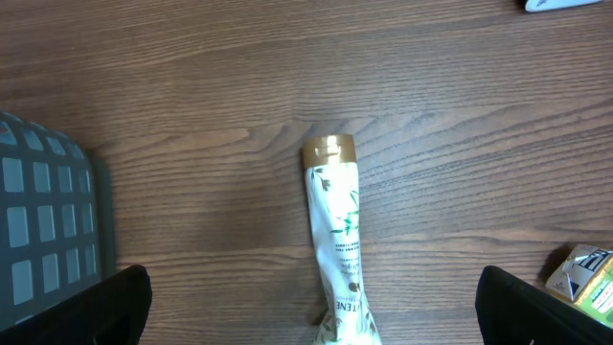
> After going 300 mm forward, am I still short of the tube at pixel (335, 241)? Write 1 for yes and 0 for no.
0
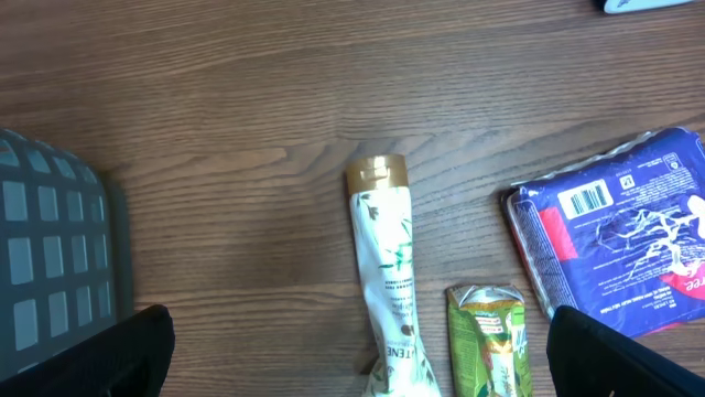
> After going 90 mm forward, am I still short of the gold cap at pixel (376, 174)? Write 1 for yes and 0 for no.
1
